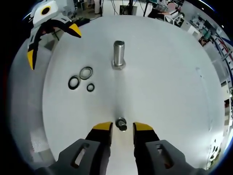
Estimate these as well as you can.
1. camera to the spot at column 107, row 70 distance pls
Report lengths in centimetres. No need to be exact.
approx. 17 cm
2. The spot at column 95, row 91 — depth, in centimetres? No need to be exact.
approx. 15 cm
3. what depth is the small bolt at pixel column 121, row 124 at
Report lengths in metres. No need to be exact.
approx. 0.12 m
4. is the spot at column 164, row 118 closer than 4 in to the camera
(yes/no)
no
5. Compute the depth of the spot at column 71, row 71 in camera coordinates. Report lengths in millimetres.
approx. 169 mm
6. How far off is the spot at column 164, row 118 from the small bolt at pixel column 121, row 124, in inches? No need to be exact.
approx. 4 in
